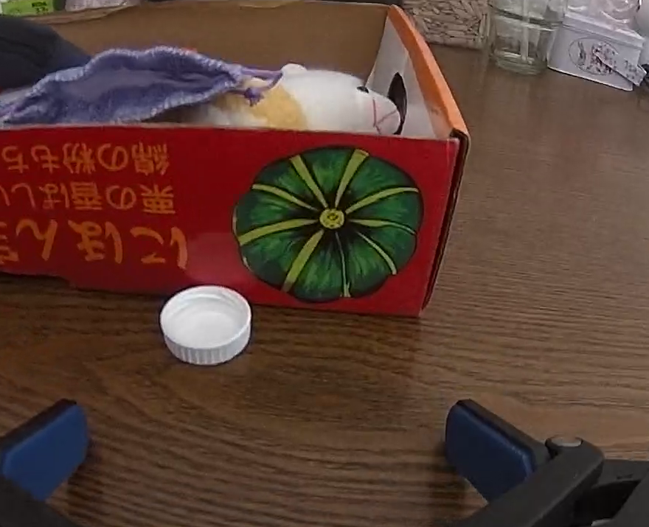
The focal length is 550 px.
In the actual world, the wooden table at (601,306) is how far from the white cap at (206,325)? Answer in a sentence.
The distance separating the wooden table at (601,306) and the white cap at (206,325) is roughly 0.161 m.
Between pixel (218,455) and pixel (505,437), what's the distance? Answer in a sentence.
The vector from pixel (218,455) to pixel (505,437) has a length of 0.082 m.
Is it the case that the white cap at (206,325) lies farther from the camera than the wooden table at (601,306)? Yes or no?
no
